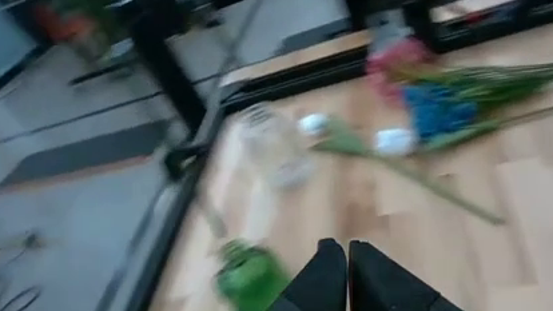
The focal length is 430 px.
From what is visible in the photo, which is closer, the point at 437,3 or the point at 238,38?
the point at 437,3

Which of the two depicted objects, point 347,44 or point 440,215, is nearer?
point 440,215

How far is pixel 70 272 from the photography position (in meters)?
2.177

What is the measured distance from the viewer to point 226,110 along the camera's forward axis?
31.84 inches

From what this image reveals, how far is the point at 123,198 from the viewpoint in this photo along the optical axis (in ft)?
8.333

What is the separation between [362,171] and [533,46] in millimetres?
315

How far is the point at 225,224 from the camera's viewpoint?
56.7 centimetres

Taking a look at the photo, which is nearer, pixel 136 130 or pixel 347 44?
pixel 347 44

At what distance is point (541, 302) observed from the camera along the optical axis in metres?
0.326

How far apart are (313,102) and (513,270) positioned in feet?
1.429

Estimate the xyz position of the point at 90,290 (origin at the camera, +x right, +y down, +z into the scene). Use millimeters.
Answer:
(-854, 623, 2010)

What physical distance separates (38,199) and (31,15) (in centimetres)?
234.6

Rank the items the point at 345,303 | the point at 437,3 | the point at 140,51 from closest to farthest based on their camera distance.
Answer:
the point at 345,303 → the point at 437,3 → the point at 140,51

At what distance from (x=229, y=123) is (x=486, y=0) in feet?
1.613

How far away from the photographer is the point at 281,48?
3.139 m

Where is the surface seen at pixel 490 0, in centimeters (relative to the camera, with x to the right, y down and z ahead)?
(36.3, -26.2, 72.1)

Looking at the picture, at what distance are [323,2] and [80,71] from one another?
2.823 m

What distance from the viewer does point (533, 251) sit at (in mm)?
363

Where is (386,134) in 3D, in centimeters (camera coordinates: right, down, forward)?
(13.7, -2.6, 53.0)

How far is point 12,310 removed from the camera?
212.7 centimetres

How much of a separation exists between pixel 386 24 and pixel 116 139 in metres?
2.774

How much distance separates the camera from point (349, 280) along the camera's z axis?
8.6cm

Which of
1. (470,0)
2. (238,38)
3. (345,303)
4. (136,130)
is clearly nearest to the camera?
(345,303)
